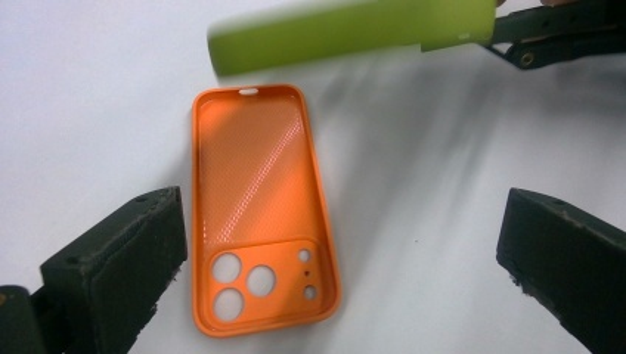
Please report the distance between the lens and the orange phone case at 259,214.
Roughly 193 mm.
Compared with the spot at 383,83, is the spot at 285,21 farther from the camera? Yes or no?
No.
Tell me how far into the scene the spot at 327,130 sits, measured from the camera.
Roughly 225 mm.
